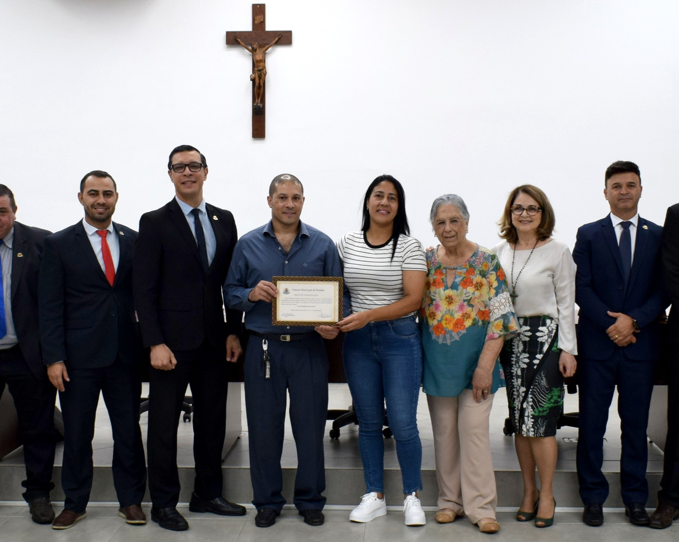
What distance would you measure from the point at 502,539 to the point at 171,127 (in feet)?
14.1

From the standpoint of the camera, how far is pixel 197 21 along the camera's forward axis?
6853mm

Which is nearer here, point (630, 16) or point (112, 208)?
point (112, 208)

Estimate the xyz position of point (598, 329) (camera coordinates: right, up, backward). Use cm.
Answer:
(114, -26, -397)

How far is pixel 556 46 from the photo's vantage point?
6759 mm

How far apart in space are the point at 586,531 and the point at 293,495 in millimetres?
1353

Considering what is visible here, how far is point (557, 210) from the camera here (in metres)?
6.76

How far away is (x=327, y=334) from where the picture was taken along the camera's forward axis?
3.81 metres

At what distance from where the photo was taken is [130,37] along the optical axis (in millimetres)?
6861

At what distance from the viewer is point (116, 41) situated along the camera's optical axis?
6.86 m

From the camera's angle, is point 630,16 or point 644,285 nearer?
point 644,285

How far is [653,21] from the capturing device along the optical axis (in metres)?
6.75

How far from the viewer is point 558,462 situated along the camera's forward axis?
4.51m

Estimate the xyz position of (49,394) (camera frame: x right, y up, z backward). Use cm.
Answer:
(-135, -58, -408)

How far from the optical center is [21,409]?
13.4 ft

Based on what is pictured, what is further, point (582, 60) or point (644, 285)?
point (582, 60)

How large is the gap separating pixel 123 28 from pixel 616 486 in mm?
4888

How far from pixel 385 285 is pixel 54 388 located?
5.19ft

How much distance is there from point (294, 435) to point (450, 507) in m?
0.78

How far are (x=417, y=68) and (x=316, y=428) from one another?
142 inches

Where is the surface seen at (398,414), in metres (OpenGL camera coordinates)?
(0.26, -0.64, -3.95)
